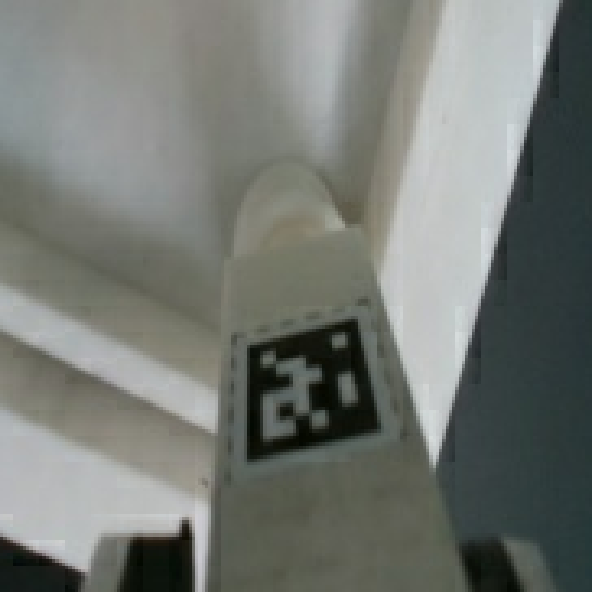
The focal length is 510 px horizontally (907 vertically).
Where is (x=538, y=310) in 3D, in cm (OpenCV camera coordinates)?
(7.8, 0.3, 16.8)

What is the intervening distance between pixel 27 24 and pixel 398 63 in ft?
0.332

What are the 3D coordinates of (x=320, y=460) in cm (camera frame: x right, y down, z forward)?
(0.4, 1.3, 7.5)

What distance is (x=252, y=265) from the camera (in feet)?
0.363

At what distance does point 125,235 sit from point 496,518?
133 mm

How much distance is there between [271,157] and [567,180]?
0.092 meters

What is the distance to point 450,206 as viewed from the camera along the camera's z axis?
12.9 centimetres

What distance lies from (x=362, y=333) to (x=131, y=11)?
3.43 inches

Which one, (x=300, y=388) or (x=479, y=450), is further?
(x=479, y=450)

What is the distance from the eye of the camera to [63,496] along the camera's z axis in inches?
5.11

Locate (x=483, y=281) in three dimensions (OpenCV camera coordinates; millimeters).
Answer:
(47, -2, 133)

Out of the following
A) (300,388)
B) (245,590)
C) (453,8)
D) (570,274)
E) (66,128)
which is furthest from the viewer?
(570,274)

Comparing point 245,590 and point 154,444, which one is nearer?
point 245,590

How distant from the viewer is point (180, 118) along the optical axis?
144mm

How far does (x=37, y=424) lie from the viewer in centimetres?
12.8

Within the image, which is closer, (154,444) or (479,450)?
(154,444)

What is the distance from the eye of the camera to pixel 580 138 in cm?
16.0

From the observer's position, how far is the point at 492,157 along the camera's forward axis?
12.8cm

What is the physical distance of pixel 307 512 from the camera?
0.070m

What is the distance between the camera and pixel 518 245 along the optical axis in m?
0.164

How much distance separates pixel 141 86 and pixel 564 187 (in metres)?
0.128

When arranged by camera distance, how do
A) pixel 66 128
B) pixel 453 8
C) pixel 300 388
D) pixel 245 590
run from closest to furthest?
pixel 245 590
pixel 300 388
pixel 453 8
pixel 66 128
